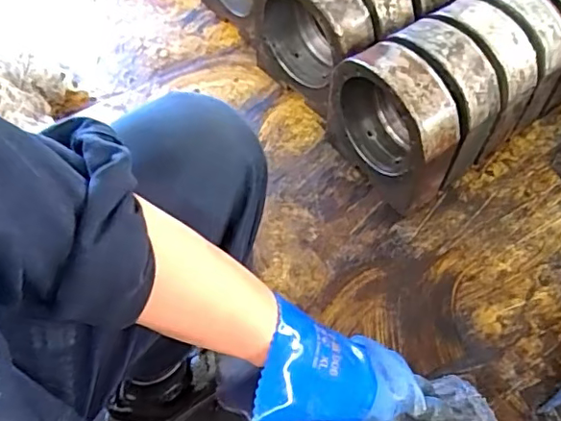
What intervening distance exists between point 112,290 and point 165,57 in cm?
82.1

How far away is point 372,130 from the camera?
0.93 metres

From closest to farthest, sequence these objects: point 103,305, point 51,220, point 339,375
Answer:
1. point 51,220
2. point 103,305
3. point 339,375

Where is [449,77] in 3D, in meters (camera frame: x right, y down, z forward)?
(0.252, -0.197, 0.788)

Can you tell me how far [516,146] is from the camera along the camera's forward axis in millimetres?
986

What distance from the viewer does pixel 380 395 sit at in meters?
0.46

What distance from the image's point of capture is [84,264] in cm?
33.3

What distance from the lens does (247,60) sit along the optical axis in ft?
3.56

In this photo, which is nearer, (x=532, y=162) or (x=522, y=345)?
(x=522, y=345)

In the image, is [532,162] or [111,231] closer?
[111,231]

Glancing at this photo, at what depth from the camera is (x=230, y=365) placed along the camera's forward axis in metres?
0.46

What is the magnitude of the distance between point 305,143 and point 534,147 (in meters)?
0.43

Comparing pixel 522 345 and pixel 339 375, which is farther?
pixel 522 345

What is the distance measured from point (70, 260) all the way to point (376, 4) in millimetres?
707

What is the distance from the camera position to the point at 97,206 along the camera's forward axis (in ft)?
1.09

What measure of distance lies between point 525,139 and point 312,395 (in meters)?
0.77

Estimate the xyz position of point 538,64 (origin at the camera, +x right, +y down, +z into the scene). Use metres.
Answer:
(0.413, -0.232, 0.828)

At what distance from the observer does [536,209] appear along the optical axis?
0.91m

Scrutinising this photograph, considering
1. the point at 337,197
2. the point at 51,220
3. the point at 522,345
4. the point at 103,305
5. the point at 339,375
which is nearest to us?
the point at 51,220

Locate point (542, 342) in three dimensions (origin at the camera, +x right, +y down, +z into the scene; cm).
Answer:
(40.8, 20.6, 78.4)

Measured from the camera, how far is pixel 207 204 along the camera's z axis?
0.42 meters

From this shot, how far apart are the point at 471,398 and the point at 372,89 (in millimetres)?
471

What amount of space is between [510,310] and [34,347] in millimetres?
677
